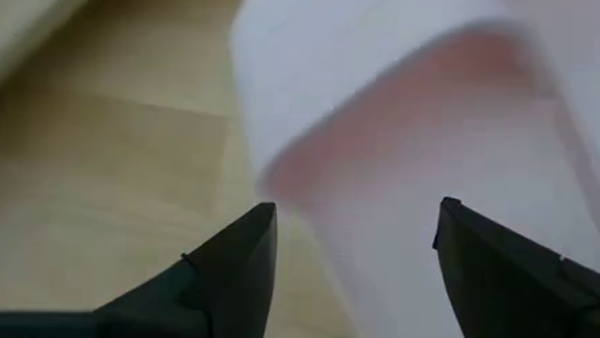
Input: Would pixel [540, 281] be farther from the viewpoint than pixel [537, 18]? (yes/no)
Output: no
Input: Please report the distance between the lens and pixel [64, 274]. I need it in centimetres.
Output: ~26.7 cm
Input: Is it pixel [224, 221] or pixel [462, 280] that's farther from the camera?
Output: pixel [224, 221]
Input: What depth does the camera see pixel [246, 335] at? I need it in centimetres.
Output: ~7.8 cm
